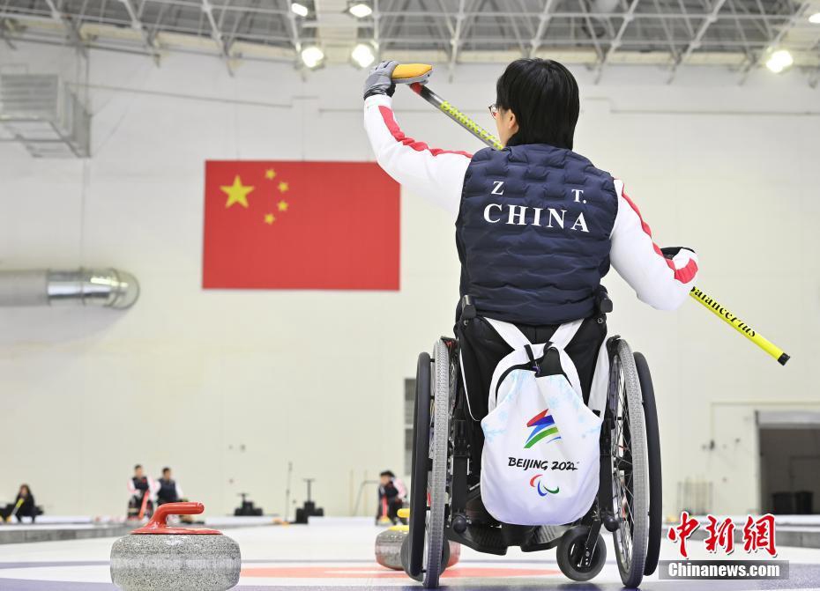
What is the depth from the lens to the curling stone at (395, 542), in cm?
407.8
